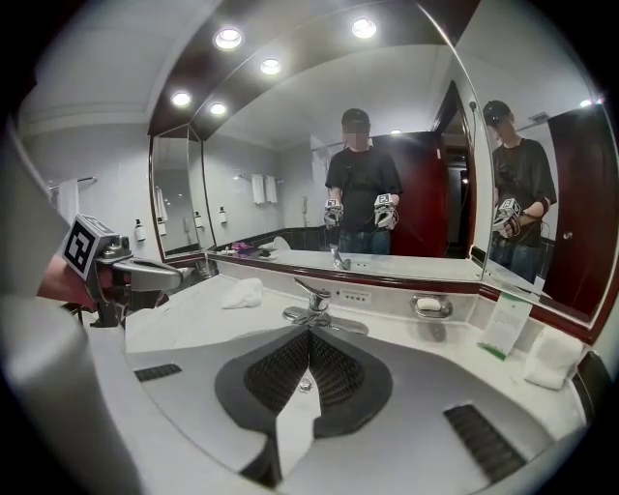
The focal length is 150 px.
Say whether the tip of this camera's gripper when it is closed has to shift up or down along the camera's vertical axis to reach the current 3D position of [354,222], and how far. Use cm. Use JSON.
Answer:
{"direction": "up", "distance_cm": 25.3}

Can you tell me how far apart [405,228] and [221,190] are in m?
1.988

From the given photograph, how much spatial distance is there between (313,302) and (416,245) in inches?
60.52

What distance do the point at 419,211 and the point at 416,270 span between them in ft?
3.356

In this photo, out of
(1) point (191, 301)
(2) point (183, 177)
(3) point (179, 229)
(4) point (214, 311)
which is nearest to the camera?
(4) point (214, 311)

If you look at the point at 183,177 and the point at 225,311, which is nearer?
the point at 225,311

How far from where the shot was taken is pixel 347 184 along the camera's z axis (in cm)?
95.5

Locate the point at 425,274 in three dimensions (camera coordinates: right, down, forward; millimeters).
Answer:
(537, 110, 578)

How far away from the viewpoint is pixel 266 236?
1.909 meters

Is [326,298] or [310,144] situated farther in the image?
[310,144]

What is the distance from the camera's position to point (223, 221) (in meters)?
1.350

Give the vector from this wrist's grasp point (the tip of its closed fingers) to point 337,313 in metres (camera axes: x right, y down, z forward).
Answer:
(0.091, 0.149, 0.334)

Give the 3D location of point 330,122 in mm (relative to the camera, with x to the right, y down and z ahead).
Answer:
(234, -1548, 1408)

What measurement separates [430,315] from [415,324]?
96mm

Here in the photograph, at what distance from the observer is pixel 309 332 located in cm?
10.0

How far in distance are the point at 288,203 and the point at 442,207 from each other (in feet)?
6.301

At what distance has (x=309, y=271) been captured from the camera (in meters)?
0.494

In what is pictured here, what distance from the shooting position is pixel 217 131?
1.142 metres

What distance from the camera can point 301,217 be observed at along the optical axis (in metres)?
2.055

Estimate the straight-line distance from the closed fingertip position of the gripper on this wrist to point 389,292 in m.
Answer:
0.360

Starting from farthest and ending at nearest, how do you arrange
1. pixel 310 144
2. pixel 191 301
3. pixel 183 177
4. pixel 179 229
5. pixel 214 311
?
1. pixel 310 144
2. pixel 179 229
3. pixel 183 177
4. pixel 191 301
5. pixel 214 311

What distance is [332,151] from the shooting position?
1736 millimetres

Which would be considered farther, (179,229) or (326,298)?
(179,229)

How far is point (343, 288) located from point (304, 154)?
1.989 m

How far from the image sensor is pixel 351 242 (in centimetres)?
106.7

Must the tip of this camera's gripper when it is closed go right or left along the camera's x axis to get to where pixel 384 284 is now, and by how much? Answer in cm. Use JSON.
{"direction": "right", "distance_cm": 21.3}

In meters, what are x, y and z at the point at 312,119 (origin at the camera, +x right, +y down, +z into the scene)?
(0.023, -1.525, 1.348)
